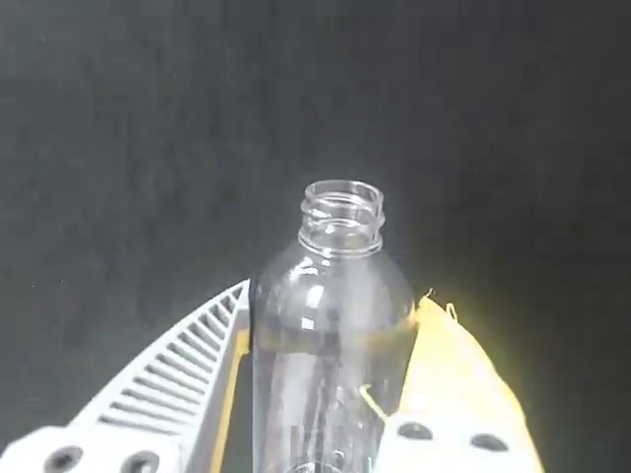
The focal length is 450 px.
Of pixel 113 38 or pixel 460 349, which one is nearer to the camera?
pixel 460 349

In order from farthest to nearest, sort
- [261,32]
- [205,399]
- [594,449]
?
[261,32] → [594,449] → [205,399]

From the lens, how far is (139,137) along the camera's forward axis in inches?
9.80

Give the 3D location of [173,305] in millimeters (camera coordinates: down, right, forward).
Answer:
(40, -69, 237)

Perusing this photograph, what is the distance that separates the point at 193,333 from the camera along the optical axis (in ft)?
0.36

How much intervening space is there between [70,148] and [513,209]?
23.8 centimetres

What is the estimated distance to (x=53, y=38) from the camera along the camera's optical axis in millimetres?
267

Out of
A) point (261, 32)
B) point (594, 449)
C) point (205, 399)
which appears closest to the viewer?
point (205, 399)

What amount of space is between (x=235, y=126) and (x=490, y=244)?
0.14m

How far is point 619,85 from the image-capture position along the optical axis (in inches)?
7.85

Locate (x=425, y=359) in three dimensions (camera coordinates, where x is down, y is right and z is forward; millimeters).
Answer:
(29, 27, 101)

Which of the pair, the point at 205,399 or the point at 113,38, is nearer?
the point at 205,399

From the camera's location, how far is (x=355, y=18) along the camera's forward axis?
0.23 metres

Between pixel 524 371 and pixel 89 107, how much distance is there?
26.4 centimetres

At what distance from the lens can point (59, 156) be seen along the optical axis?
0.26 metres

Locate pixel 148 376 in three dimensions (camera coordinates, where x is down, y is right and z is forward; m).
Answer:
(0.031, -0.032, 0.094)

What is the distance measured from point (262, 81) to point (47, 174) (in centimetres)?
13.6

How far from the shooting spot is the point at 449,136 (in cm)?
21.4

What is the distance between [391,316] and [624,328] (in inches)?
5.56

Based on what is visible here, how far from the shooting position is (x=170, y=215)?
24.1 cm

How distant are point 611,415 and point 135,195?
0.825ft

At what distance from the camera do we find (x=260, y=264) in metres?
0.23

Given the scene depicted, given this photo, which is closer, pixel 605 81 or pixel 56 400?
pixel 605 81
